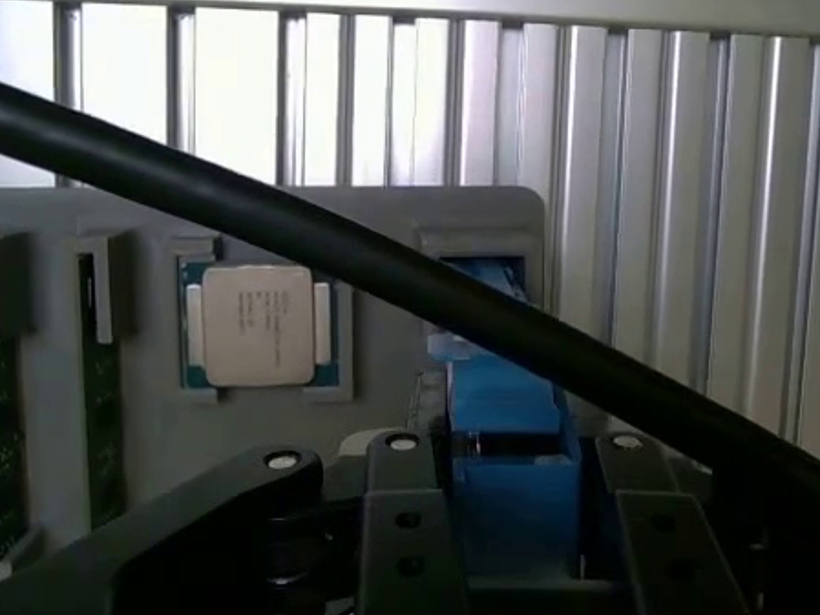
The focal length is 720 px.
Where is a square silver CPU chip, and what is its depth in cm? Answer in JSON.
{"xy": [265, 325], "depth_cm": 24.6}
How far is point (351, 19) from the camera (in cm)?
26.3
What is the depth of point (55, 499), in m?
0.259
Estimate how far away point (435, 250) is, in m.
0.231
